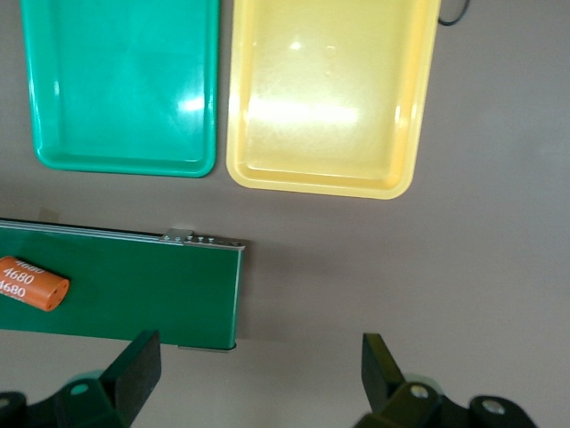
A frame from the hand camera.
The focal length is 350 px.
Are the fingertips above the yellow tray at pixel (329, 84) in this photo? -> no
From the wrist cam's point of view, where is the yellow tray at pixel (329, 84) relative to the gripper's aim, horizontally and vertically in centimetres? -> right: 7.5, up: 20.7
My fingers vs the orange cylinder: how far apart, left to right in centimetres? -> left: 32.6
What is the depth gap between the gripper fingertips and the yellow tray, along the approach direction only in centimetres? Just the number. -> 35.0
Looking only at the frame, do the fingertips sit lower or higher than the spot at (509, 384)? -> higher
